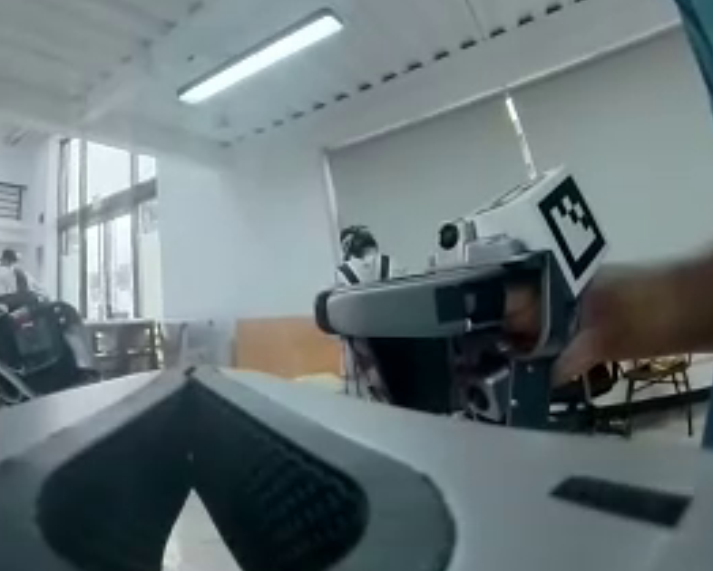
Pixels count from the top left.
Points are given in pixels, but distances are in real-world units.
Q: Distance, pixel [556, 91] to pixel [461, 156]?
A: 3.0 feet.
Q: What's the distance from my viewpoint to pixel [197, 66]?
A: 8.0 feet.
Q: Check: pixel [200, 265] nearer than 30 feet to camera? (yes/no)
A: Yes.
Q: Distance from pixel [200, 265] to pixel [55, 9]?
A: 10.7 feet.
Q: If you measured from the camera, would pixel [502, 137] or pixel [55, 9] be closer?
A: Pixel [55, 9].
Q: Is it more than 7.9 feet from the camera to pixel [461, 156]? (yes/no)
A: Yes.
